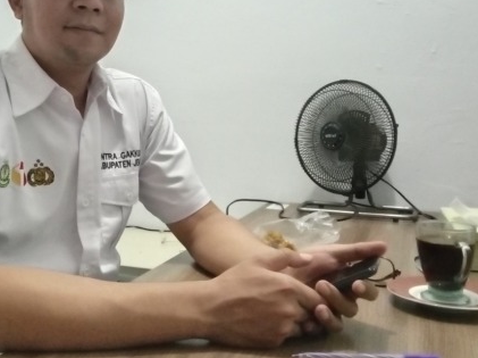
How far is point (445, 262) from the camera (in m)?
0.637
